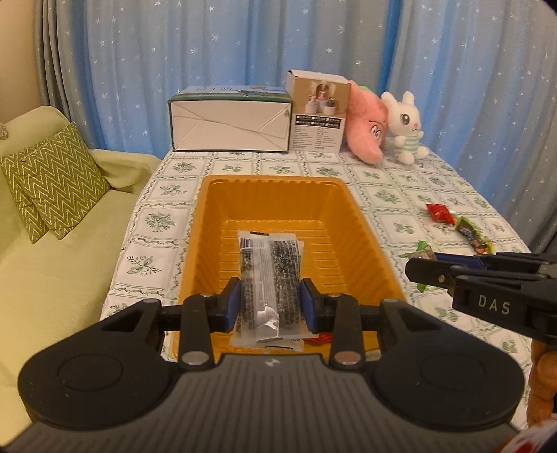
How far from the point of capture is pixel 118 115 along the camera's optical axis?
0.96 metres

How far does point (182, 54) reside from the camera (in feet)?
2.50

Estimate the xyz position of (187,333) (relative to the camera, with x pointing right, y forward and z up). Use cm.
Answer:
(-2.6, 7.1, -3.4)

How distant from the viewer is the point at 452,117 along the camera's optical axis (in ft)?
2.42

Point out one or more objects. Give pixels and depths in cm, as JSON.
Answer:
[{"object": "orange tray", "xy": [275, 183], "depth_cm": 37.6}, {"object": "pink plush", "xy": [369, 131], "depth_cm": 57.9}, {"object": "white carton", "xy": [232, 124], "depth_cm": 54.1}, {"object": "white bunny plush", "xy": [406, 127], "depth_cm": 55.3}, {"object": "small box", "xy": [319, 112], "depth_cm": 55.3}, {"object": "zigzag cushion", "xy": [52, 181], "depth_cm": 72.4}]

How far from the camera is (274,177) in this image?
380 millimetres

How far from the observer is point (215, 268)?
303mm

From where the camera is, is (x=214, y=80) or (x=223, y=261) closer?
(x=223, y=261)

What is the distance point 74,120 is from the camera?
94.2cm

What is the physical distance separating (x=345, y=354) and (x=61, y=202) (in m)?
1.09

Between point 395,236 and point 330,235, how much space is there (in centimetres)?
11.7

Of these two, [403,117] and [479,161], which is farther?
[479,161]

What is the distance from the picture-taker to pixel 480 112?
68.1 centimetres

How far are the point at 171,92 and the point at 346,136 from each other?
27.05 inches

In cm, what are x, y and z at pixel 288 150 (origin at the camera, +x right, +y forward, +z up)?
(3.8, 59.0, 16.2)

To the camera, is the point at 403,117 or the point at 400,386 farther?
the point at 403,117

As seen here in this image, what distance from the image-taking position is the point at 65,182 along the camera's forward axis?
2.554ft

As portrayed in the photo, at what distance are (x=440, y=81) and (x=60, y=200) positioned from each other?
4.811 feet
